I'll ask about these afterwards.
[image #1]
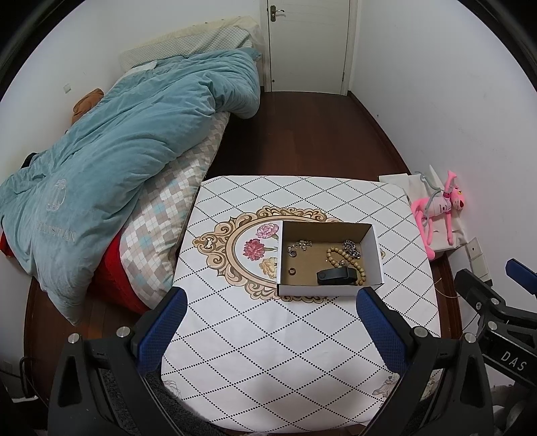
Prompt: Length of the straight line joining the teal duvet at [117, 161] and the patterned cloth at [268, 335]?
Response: 468 millimeters

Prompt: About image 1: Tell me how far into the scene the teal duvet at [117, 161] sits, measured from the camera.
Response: 343 millimeters

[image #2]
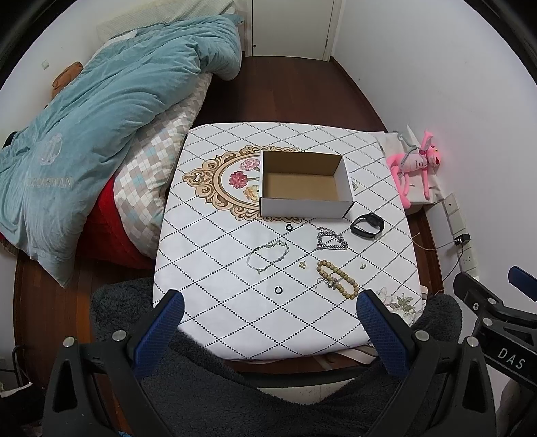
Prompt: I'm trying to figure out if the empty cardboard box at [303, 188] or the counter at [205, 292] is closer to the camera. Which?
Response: the counter

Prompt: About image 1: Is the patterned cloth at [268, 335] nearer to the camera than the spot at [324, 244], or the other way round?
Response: the patterned cloth at [268, 335]

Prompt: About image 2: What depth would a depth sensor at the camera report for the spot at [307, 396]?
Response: 280 millimeters

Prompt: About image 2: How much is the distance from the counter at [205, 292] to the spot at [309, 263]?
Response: 199 millimeters

